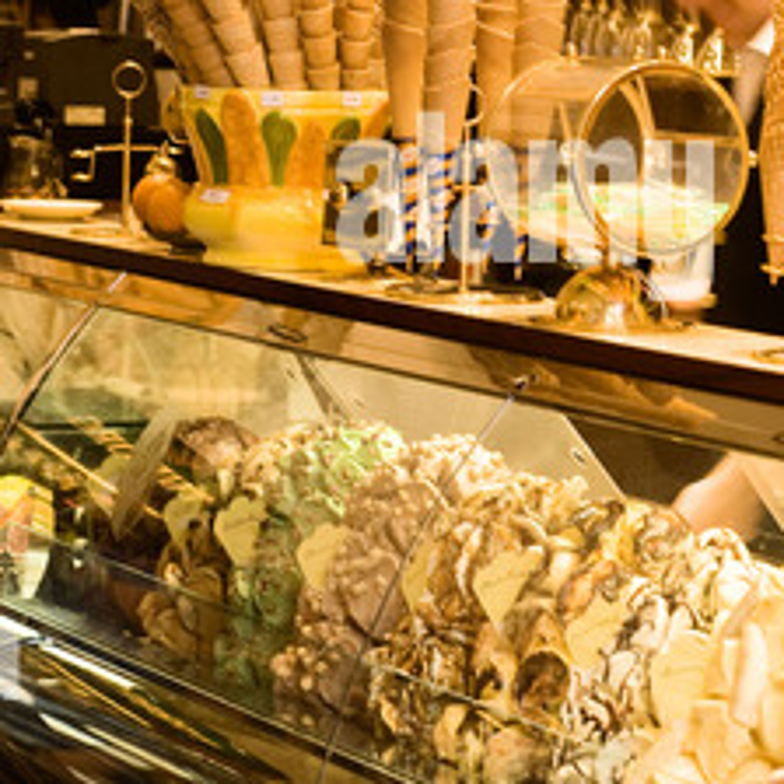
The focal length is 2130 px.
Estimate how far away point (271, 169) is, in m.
2.297
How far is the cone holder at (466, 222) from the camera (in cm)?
211.5
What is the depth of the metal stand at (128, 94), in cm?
277.1
